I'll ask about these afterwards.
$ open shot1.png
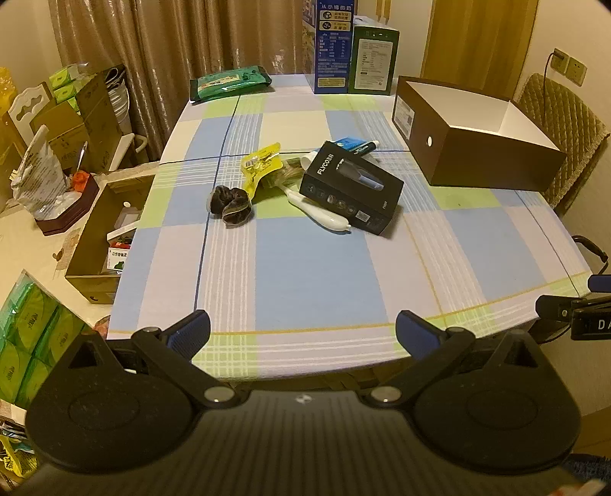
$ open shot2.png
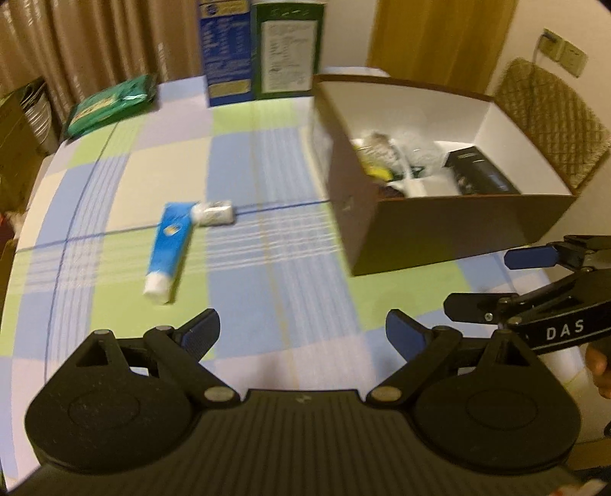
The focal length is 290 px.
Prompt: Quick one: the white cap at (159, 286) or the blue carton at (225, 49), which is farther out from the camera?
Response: The blue carton.

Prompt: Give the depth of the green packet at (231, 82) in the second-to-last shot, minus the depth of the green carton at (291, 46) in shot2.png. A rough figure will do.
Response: 23 centimetres.

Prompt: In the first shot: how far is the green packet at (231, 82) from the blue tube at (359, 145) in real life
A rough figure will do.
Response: Approximately 42 centimetres.

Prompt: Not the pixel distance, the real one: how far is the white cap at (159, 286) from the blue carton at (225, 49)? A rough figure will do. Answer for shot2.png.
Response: Approximately 40 centimetres.

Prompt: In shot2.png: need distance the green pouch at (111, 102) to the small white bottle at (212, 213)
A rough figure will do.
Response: Approximately 38 centimetres.

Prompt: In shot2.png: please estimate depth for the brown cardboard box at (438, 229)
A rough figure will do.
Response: Approximately 25 centimetres.

